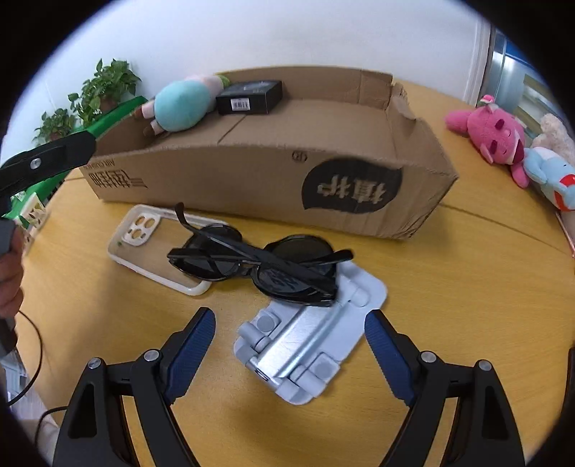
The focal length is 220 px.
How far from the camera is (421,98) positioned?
1.595ft

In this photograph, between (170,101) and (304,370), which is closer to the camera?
(304,370)

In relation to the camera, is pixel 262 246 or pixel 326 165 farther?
pixel 262 246

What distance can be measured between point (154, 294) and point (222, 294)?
0.243 ft

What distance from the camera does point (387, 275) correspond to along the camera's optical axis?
182mm

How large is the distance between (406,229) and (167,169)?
23.1 centimetres

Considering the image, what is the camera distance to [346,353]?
146 mm

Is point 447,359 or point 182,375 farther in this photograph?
point 447,359

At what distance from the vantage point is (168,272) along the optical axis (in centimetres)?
19.5

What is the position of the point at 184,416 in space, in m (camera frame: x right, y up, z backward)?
(-0.083, -0.135, -0.122)

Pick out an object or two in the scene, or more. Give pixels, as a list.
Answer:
- potted plant (104, 86)
- green stand (111, 115)

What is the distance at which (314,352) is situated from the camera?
5.86 inches

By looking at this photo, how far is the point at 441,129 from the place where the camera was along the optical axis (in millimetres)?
349

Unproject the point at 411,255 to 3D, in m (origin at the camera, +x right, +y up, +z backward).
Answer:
(0.120, -0.008, -0.191)

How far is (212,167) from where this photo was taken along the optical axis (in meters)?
0.169

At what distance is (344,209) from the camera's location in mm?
177

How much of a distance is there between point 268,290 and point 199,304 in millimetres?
66

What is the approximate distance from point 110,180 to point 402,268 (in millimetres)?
366
